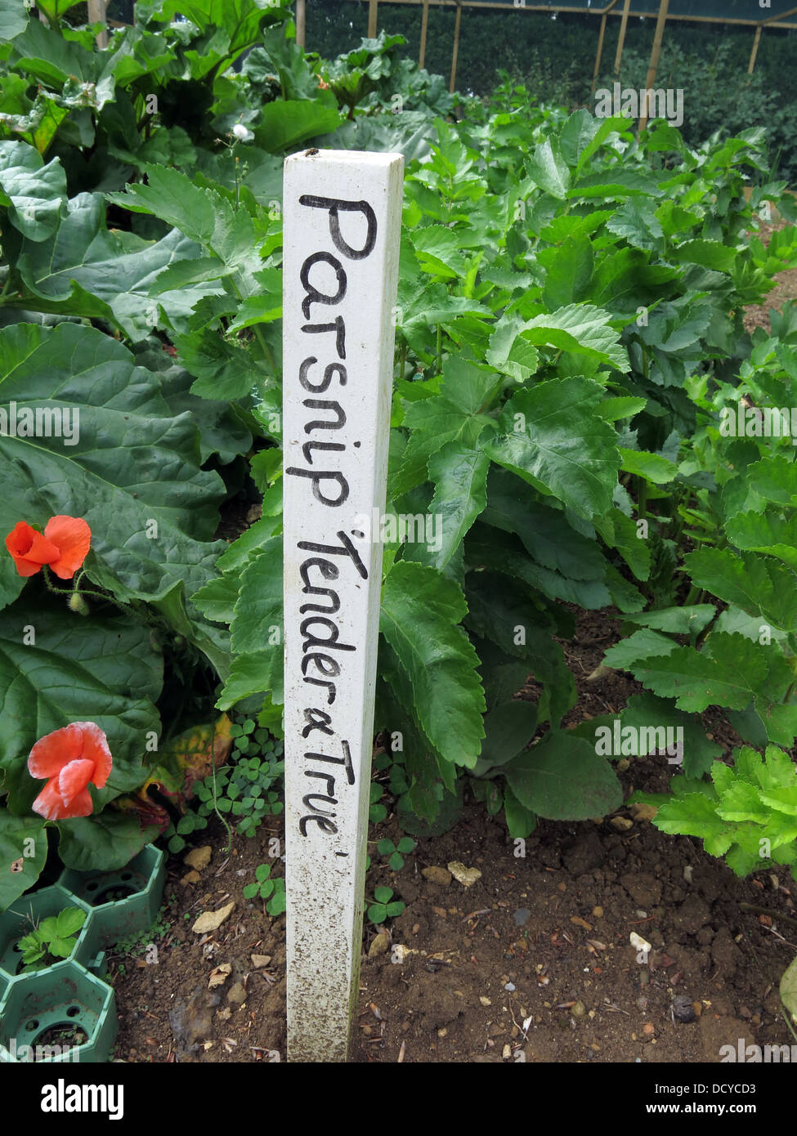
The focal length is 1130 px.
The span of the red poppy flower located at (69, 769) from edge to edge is 0.06 m.
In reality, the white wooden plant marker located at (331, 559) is 0.04 m wide.
